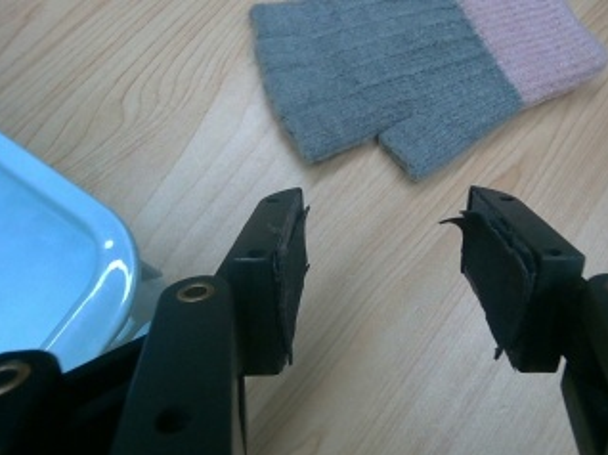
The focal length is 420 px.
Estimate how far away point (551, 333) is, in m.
0.081
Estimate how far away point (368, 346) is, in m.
0.162
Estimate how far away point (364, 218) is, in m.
0.179
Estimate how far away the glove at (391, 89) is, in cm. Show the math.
Actual size: about 14.7 cm
Opposite edges: (266, 89), (570, 89)
Apparent size = 570 - 266 = 304 px
Distance = focal length * actual size / apparent size = 420 * 14.7 / 304 = 20.3 cm
